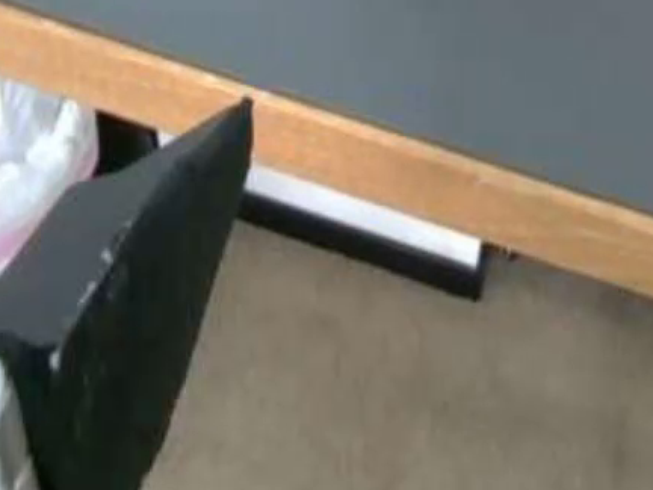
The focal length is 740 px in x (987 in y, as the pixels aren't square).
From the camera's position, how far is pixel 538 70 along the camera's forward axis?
0.860 feet

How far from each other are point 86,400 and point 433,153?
16.1cm

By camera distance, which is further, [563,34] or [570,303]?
[570,303]

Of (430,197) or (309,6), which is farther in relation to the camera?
(309,6)

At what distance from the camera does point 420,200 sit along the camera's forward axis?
0.245m

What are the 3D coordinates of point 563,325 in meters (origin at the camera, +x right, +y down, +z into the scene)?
(0.409, 0.106, 1.238)

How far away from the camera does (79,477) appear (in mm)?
92

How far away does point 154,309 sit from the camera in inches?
4.18

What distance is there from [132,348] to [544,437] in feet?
3.649

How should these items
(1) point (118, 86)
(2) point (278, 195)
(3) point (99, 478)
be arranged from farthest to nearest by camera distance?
(2) point (278, 195) → (1) point (118, 86) → (3) point (99, 478)

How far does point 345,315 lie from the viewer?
1247 millimetres

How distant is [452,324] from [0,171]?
684mm

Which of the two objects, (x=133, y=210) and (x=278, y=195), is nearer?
(x=133, y=210)

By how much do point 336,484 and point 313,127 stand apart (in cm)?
89.5

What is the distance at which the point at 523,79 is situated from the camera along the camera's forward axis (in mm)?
258

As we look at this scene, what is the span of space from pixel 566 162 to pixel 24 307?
183 mm

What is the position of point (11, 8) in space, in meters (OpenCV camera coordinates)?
(-0.105, -0.061, 0.267)

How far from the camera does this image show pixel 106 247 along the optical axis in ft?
0.321

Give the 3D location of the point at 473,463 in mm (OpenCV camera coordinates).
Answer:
(223, 245, 1111)

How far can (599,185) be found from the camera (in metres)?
0.229

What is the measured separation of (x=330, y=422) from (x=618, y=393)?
1.545 ft

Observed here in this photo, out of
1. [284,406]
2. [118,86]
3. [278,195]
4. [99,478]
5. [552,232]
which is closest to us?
[99,478]

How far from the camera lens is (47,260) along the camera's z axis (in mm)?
98
